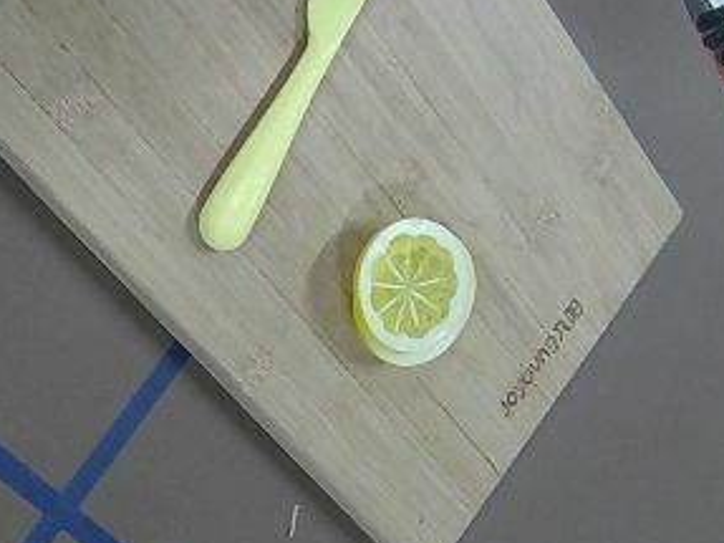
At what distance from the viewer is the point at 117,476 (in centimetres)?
46.8

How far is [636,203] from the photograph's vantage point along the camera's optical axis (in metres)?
0.61

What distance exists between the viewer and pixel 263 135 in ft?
1.54

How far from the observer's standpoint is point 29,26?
1.359ft

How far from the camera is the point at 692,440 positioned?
26.63 inches

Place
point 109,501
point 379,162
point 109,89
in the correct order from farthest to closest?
point 379,162 > point 109,501 > point 109,89

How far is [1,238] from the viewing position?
0.43m

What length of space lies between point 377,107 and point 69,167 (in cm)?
14.5

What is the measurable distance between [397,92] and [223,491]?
7.41 inches

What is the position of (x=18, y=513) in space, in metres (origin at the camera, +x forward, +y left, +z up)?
(0.444, 0.133, -0.094)

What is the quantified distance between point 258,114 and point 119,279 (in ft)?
0.29

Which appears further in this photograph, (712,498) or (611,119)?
(712,498)

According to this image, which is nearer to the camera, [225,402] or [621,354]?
[225,402]

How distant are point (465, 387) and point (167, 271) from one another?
0.17 meters

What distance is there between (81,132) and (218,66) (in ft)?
0.21

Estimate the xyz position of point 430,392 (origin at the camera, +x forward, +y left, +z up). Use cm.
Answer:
(54.4, -3.1, -5.5)

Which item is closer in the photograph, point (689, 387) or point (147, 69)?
point (147, 69)

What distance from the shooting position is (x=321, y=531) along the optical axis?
20.94 inches

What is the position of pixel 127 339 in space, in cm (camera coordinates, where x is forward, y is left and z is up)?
(46.5, 9.4, -2.7)

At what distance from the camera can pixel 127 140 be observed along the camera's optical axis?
0.44 m

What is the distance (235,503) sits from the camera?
0.50 m

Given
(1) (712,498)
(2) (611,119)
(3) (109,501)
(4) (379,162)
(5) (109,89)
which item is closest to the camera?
(5) (109,89)

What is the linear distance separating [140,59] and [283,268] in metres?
0.11
